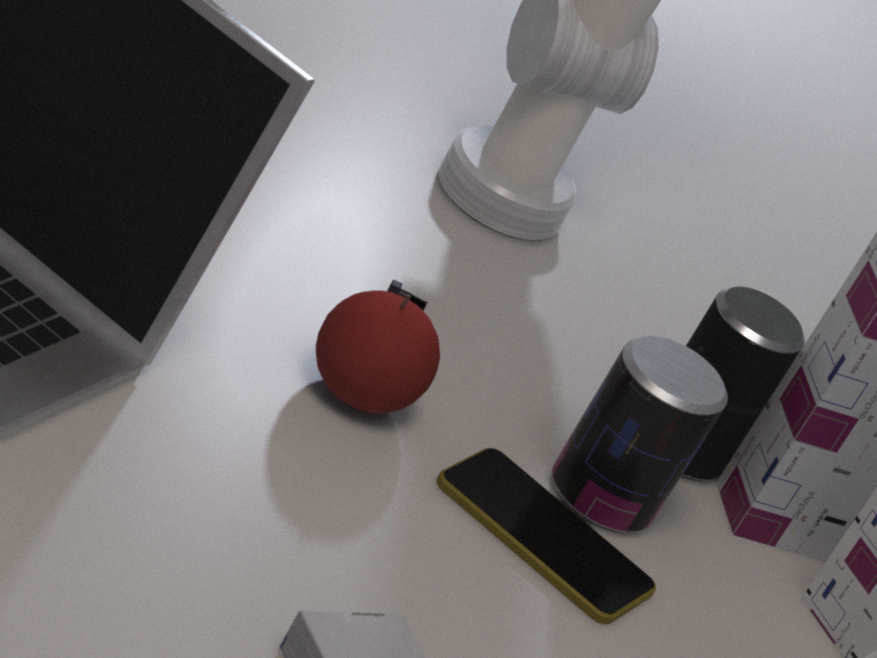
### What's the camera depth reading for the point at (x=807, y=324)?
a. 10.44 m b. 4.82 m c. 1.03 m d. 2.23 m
d.

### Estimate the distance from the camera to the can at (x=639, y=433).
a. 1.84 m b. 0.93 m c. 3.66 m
a.

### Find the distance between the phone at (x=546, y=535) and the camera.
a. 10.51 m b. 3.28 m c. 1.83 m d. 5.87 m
c.

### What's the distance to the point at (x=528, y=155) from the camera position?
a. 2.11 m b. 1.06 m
a.

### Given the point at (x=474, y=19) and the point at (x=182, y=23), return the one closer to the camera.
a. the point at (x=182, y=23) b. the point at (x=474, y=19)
a.

